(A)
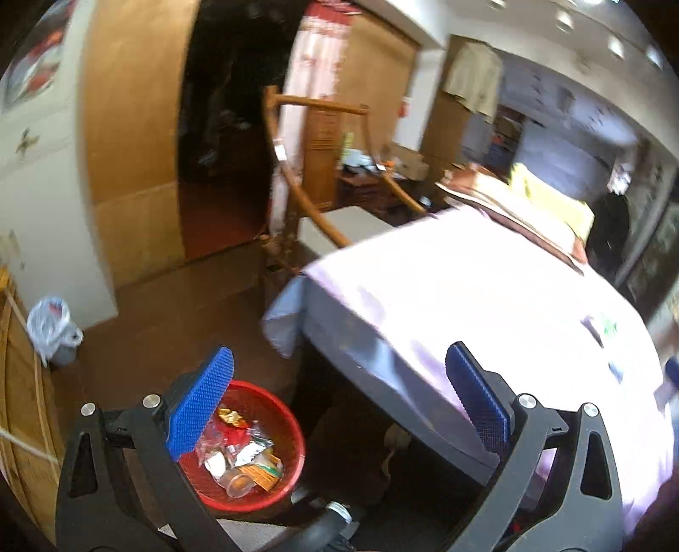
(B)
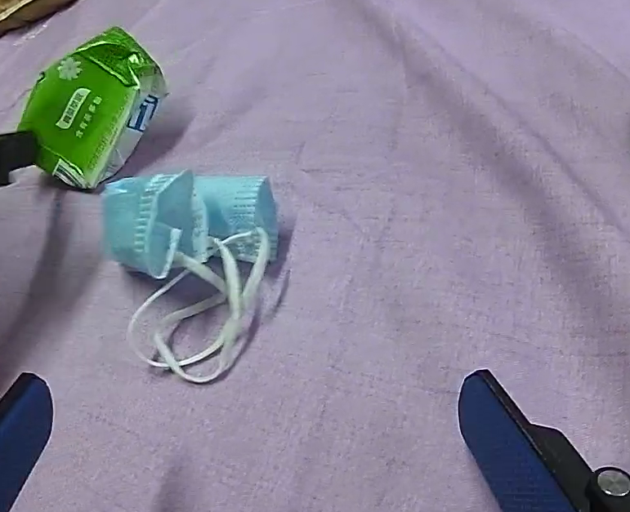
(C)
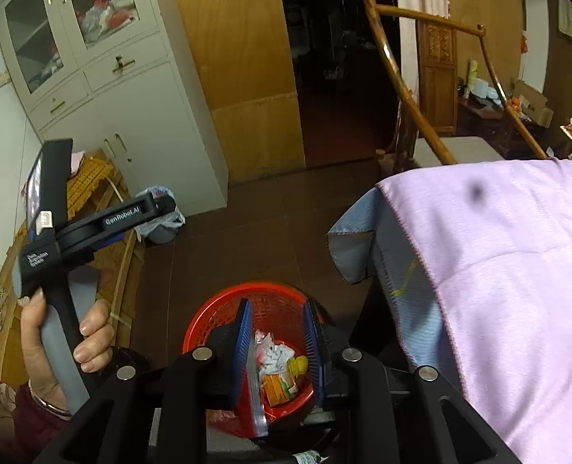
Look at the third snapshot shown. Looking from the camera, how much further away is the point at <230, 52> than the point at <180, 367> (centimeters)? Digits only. 101.0
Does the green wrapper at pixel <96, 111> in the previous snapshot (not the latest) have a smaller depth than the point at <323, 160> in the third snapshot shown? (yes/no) Yes
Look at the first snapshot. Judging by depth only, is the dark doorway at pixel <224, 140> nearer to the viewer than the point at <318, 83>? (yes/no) No
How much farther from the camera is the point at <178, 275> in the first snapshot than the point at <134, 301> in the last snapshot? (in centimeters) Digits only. 31.2
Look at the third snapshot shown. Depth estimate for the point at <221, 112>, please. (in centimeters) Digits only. 131.9
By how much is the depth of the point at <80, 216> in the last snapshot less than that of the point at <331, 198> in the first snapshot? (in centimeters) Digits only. 38.8
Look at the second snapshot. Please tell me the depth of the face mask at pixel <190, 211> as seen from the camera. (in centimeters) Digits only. 15.7
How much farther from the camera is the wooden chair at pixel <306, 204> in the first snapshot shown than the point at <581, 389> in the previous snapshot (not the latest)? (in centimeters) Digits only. 59.2
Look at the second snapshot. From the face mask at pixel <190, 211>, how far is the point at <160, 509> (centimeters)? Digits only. 9.4
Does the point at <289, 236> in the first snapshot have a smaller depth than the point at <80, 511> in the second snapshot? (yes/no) No
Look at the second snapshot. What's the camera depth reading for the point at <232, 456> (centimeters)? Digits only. 13.7
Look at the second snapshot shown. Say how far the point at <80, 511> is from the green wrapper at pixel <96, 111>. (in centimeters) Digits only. 17.2
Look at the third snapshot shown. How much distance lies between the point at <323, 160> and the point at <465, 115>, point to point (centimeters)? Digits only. 105.5
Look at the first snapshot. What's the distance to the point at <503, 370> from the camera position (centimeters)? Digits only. 23.5
